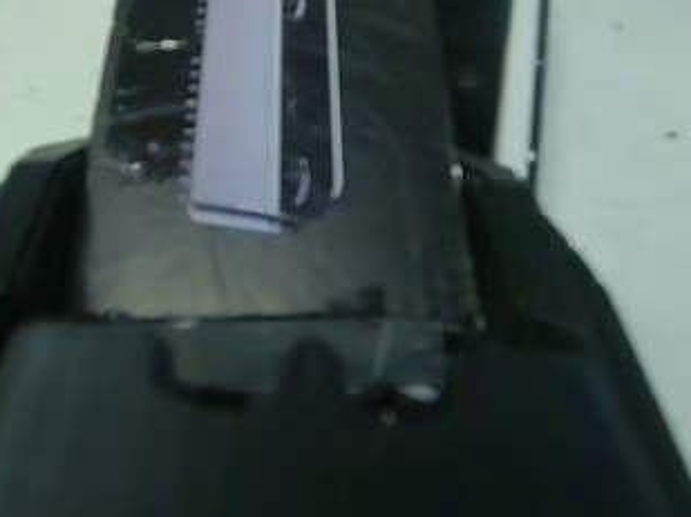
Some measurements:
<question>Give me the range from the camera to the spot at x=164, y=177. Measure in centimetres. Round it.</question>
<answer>10 centimetres from the camera.</answer>
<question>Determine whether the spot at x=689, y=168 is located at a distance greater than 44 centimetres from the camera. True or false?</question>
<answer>False.</answer>
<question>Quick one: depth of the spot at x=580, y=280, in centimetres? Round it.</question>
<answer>Its depth is about 9 centimetres.</answer>
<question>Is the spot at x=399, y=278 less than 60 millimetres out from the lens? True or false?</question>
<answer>False.</answer>
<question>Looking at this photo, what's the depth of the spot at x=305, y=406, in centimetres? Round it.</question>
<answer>It's 5 centimetres away.</answer>
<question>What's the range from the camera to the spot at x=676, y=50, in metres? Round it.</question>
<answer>Roughly 0.23 metres.</answer>
